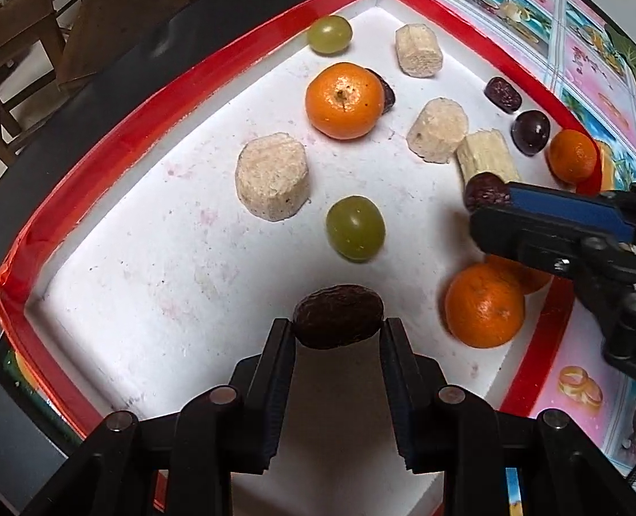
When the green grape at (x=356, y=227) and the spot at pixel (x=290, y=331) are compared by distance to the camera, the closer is the spot at pixel (x=290, y=331).
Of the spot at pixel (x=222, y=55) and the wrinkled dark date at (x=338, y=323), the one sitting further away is the spot at pixel (x=222, y=55).
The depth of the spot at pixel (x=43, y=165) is 0.138 m.
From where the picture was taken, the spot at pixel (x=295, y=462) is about 0.127 m away.
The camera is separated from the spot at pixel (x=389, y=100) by 0.166 m.
